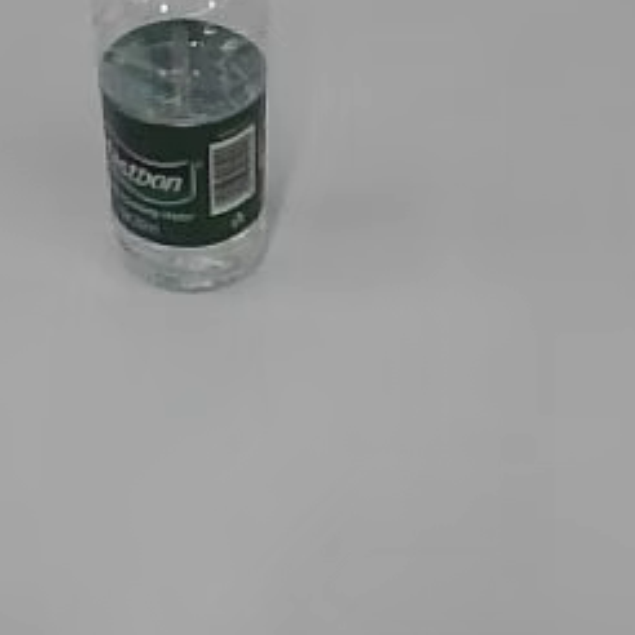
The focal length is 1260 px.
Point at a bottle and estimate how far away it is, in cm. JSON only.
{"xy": [181, 125], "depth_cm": 43.0}
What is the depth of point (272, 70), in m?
0.587
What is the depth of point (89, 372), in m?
0.461
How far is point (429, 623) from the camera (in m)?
0.405
